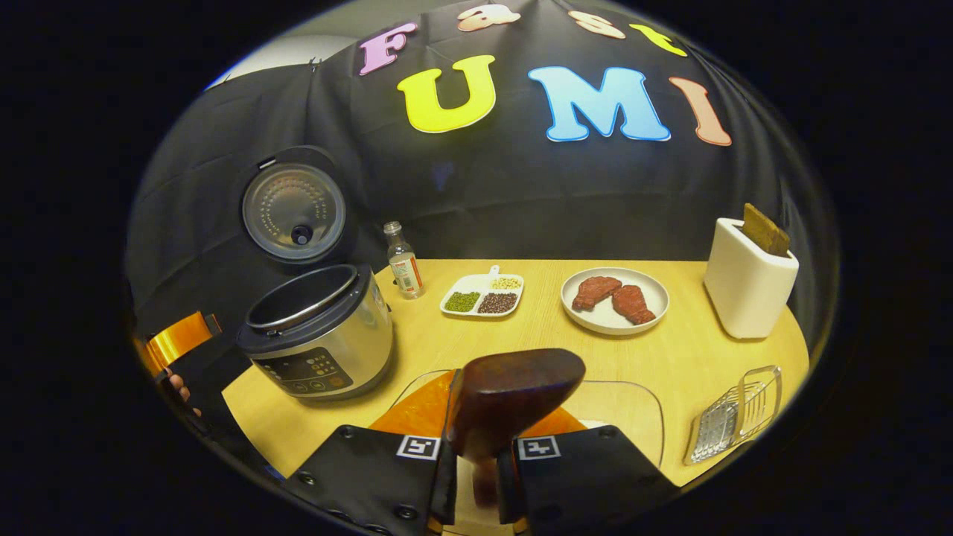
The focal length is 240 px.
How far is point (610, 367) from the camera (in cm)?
27.3
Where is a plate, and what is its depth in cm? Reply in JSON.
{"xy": [471, 284], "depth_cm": 56.1}
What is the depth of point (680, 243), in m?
0.51
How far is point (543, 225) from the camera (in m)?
0.62
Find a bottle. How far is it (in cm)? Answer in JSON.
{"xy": [402, 257], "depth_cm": 51.3}
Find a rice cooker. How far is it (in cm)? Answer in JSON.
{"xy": [316, 332], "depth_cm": 20.4}
